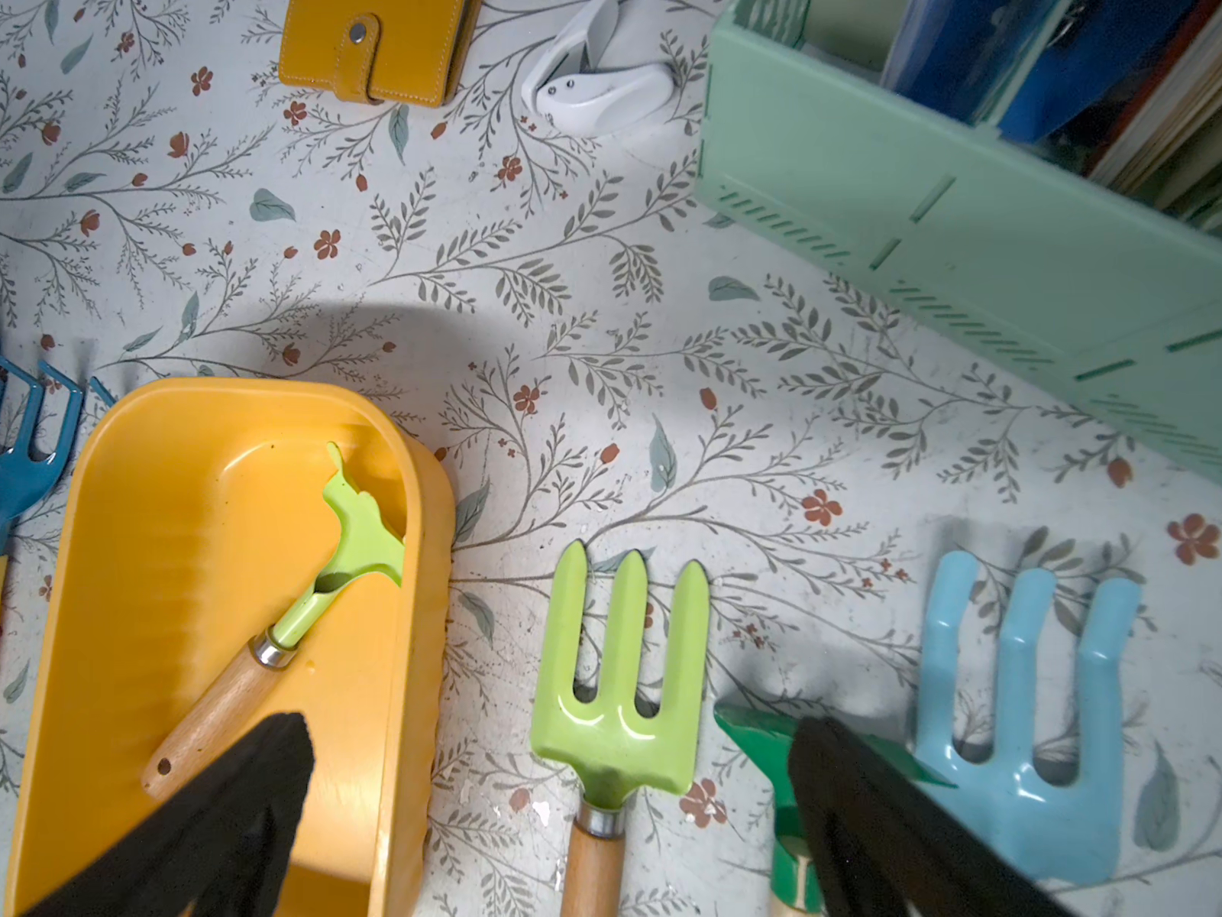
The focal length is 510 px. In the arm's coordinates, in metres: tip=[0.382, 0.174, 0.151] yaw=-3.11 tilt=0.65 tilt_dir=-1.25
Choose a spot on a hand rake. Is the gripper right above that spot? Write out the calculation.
Hand rake: pixel (353, 547)
Where the gripper would land: (623, 624)
Gap right in the image ≈ -0.133 m
Gap up in the image ≈ 0.029 m
Image right, in the arm's axes = (cos(yaw), sin(yaw)) = (cos(-3.11), sin(-3.11)) = (-1.000, -0.032)
Image up, in the arm's axes = (-sin(yaw), cos(yaw)) = (0.032, -1.000)
Move = gap right * image right + gap up * image up = -0.133 * (-1.000, -0.032) + 0.029 * (0.032, -1.000) = (0.134, -0.025) m
Goal = tip + move = (0.382, 0.174) + (0.134, -0.025) = (0.516, 0.149) m
Distance to move = sqrt(0.134^2 + (-0.025)^2) = 0.136 m
Lined up (within 0.02 m)? 0.136 >= 0.02, so no
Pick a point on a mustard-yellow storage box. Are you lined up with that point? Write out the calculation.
Mustard-yellow storage box: pixel (130, 509)
Where the gripper would land: (623, 624)
Gap right in the image ≈ -0.227 m
Gap up in the image ≈ 0.044 m
Image right, in the arm's axes = (cos(yaw), sin(yaw)) = (cos(-3.11), sin(-3.11)) = (-1.000, -0.032)
Image up, in the arm's axes = (-sin(yaw), cos(yaw)) = (0.032, -1.000)
Move = gap right * image right + gap up * image up = -0.227 * (-1.000, -0.032) + 0.044 * (0.032, -1.000) = (0.228, -0.037) m
Goal = tip + move = (0.382, 0.174) + (0.228, -0.037) = (0.610, 0.137) m
Distance to move = sqrt(0.228^2 + (-0.037)^2) = 0.231 m
Lined up (within 0.02 m)? 0.231 >= 0.02, so no
